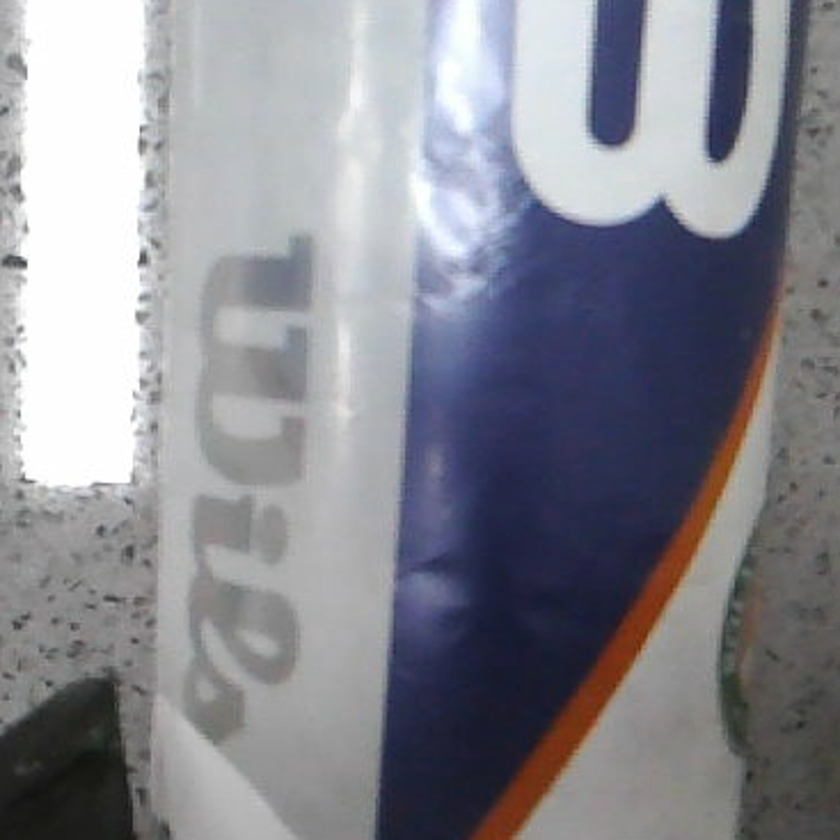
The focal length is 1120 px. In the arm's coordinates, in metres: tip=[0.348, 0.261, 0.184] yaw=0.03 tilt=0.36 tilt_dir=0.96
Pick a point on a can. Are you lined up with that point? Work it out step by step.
Can: pixel (484, 145)
Where the gripper would land: (527, 747)
Gap right in the picture ~ -0.009 m
Gap up in the picture ~ 0.056 m
Picture right, in the arm's axes = (cos(yaw), sin(yaw)) = (cos(0.03), sin(0.03)) = (1.000, 0.030)
Picture up, in the arm's axes = (-sin(yaw), cos(yaw)) = (-0.030, 1.000)
Move = gap right * picture right + gap up * picture up = -0.009 * (1.000, 0.030) + 0.056 * (-0.030, 1.000) = (-0.011, 0.056) m
Goal = tip + move = (0.348, 0.261) + (-0.011, 0.056) = (0.337, 0.317) m
Distance to move = sqrt((-0.011)**2 + 0.056**2) = 0.057 m
Lined up (within 0.02 m)? 0.057 >= 0.02, so no
